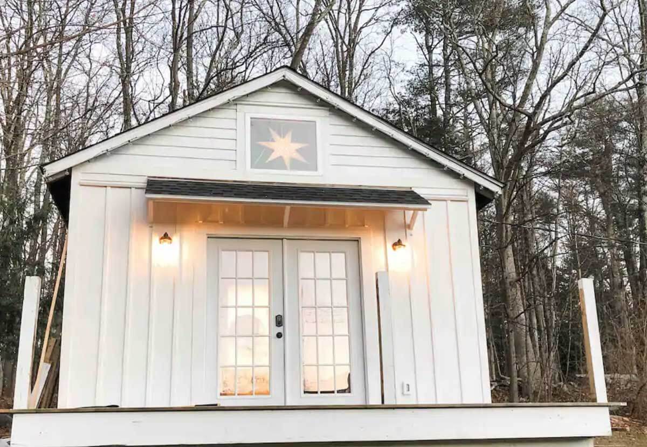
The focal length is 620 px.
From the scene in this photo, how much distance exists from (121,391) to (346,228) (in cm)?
281

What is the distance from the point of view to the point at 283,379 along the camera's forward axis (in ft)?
20.7

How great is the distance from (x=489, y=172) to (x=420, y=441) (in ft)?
43.4

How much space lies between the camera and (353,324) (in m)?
6.60

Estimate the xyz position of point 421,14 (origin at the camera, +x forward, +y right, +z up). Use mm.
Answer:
(16094, 2552, 5411)

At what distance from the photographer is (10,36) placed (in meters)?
6.42

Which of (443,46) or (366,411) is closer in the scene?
(366,411)

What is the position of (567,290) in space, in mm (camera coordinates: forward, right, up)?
(16438, 6462, -1771)

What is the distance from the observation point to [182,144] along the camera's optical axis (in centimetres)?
661

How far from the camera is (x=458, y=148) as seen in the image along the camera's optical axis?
15.8 metres

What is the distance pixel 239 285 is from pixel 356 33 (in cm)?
1410

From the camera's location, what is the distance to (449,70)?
1706cm

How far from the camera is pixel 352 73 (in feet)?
61.9

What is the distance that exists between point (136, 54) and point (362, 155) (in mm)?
11828

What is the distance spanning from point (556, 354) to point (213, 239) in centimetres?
1044

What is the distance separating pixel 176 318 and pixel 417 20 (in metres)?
13.4

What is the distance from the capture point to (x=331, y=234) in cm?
673

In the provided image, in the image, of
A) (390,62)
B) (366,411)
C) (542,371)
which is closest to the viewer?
(366,411)

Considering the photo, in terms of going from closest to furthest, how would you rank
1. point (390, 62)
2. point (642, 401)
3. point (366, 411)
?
point (366, 411)
point (642, 401)
point (390, 62)

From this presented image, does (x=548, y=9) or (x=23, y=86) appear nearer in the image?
(x=23, y=86)

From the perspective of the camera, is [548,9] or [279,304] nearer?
[279,304]

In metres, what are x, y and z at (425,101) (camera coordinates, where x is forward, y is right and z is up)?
(16.88, 2.76, 3.31)

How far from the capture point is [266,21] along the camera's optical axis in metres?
18.1
